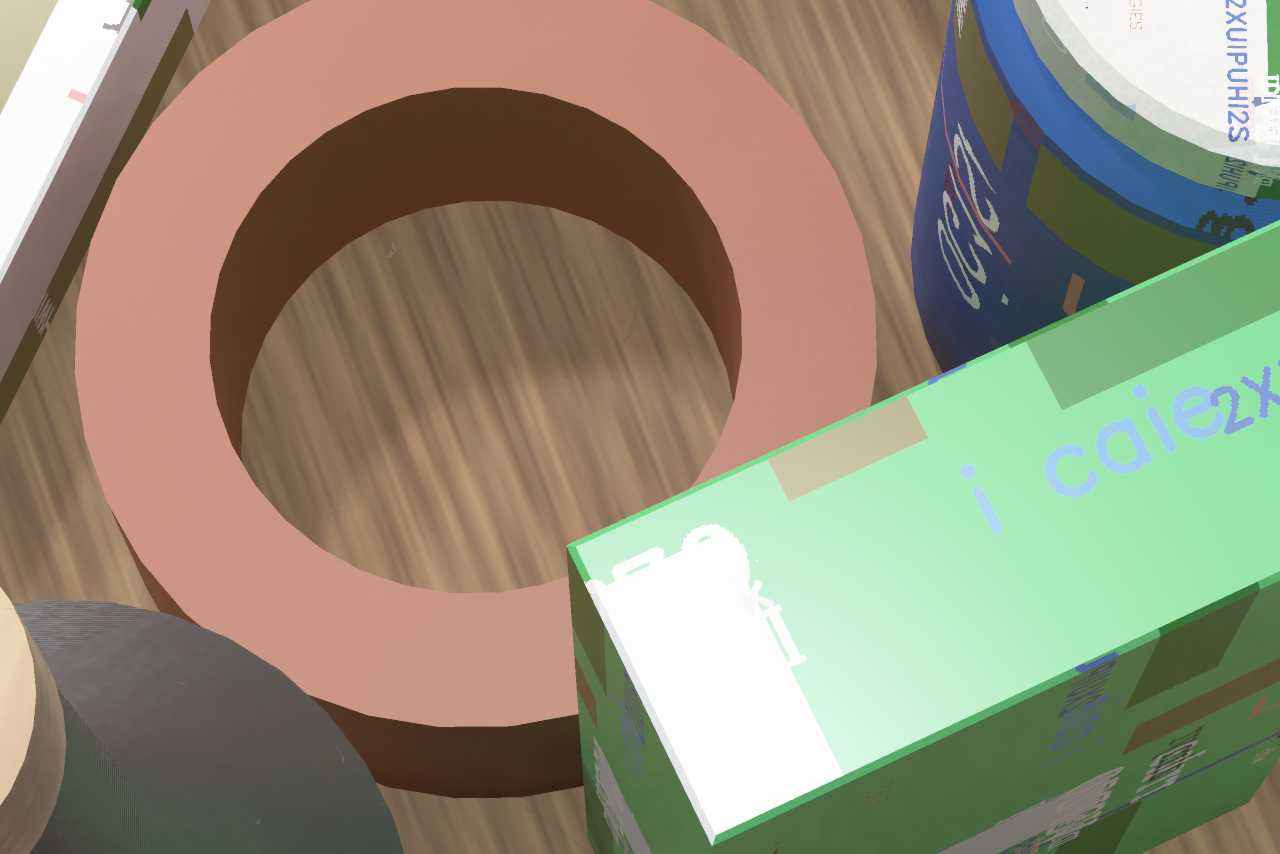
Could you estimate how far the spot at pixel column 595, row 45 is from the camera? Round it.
Around 24 inches.
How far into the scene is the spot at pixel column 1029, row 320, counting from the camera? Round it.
Around 23 inches.
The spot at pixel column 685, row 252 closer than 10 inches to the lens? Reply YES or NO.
NO.
